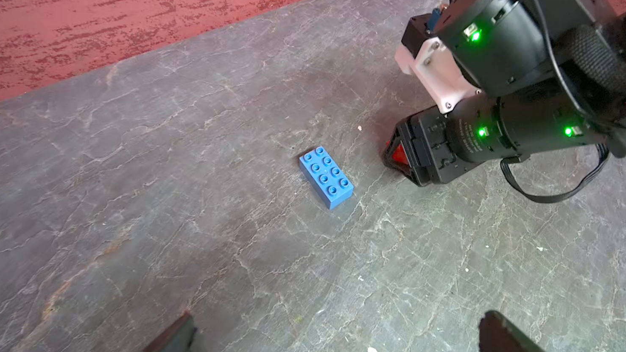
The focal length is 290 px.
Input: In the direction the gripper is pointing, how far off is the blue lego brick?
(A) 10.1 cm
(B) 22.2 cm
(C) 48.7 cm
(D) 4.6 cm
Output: B
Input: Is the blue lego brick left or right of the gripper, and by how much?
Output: 2.0 cm to the left.
